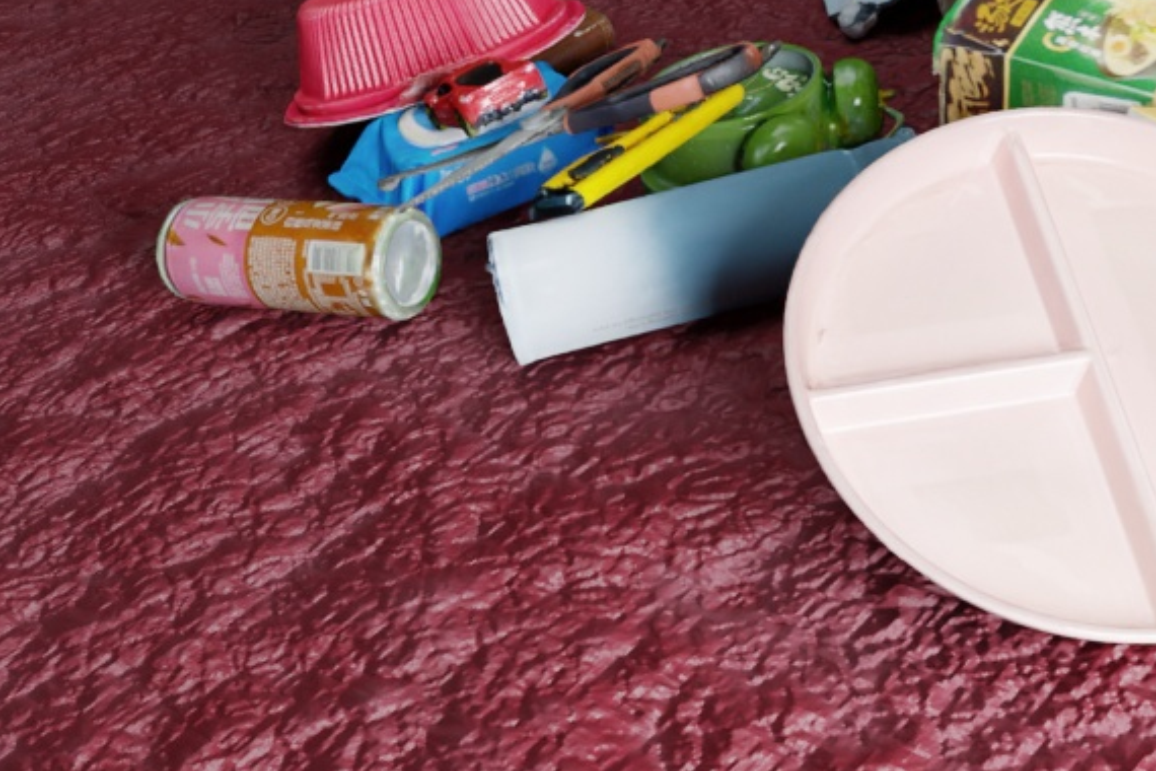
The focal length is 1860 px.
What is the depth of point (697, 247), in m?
0.843
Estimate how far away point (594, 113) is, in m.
0.948
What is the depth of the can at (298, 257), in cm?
96.2
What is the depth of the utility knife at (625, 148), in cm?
91.4
